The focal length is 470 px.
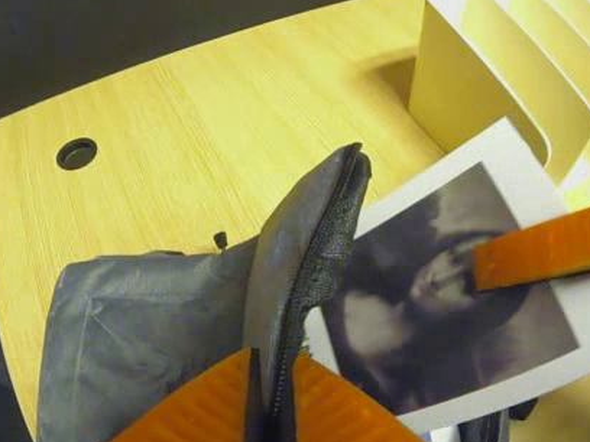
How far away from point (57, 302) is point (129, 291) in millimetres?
74

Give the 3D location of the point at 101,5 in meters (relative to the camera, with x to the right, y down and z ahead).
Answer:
(-0.255, -0.322, 0.511)

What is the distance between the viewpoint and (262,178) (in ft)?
1.74

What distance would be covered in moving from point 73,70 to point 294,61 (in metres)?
0.33

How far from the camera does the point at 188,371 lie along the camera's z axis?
0.35m

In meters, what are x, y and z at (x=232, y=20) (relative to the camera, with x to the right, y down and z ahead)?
(-0.096, -0.356, 0.657)

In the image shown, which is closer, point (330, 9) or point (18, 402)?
point (18, 402)

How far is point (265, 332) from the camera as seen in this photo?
13.8cm

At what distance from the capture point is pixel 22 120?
0.58 metres

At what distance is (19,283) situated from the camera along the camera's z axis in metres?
0.44

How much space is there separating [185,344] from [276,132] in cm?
32.6

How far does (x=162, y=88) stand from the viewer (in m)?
0.61

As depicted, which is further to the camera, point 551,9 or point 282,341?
point 551,9

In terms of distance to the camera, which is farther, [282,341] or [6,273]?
[6,273]

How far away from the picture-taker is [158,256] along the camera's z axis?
423mm

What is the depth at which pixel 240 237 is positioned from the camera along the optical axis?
19.13 inches

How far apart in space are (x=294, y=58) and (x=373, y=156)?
0.24m
